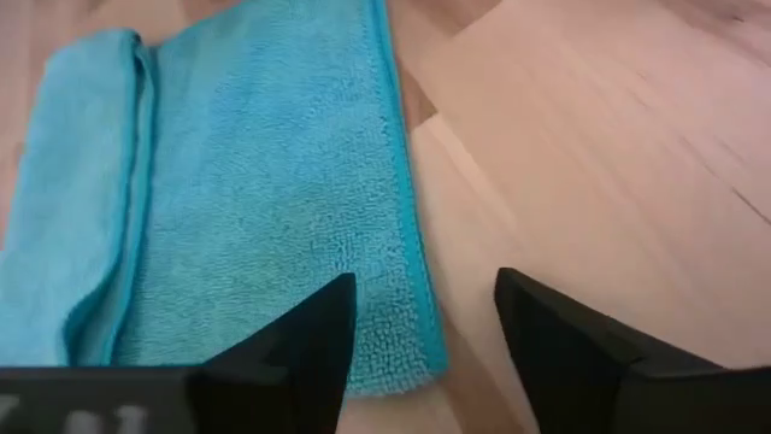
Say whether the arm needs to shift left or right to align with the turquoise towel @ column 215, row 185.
Looks like left.

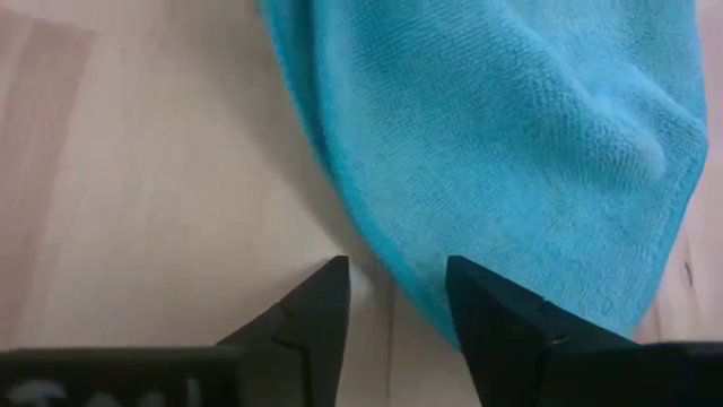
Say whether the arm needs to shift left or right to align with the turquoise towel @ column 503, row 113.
Looks like right.

